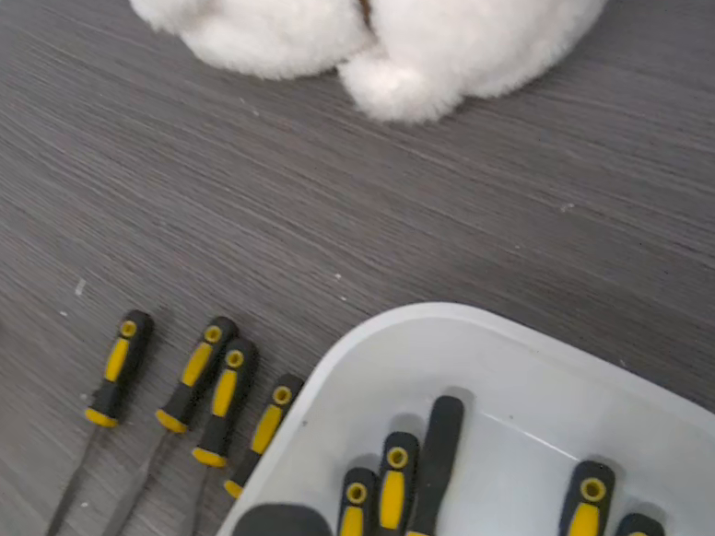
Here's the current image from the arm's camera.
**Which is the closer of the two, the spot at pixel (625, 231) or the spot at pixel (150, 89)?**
the spot at pixel (625, 231)

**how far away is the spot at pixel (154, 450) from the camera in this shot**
0.307 m

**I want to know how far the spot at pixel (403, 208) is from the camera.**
0.338 m

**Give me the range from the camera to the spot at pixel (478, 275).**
0.311 m

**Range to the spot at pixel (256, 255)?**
0.347 m

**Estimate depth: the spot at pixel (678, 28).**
0.349 m

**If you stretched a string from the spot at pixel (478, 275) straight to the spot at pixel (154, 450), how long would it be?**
0.185 m

